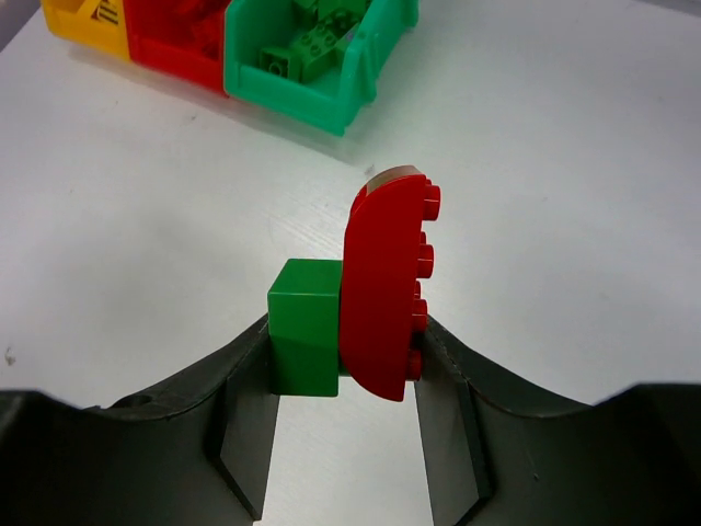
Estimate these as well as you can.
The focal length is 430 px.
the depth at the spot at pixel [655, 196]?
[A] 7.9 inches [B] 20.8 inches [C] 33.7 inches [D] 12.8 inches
D
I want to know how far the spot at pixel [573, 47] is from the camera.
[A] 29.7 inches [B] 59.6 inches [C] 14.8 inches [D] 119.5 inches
C
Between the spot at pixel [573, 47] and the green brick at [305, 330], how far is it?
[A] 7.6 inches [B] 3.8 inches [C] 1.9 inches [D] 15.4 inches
D
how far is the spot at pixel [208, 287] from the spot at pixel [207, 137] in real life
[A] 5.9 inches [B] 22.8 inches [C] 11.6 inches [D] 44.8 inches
A
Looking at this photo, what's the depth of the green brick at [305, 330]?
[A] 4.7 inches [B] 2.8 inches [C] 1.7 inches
A
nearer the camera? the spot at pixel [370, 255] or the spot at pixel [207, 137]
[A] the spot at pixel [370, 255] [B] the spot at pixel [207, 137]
A
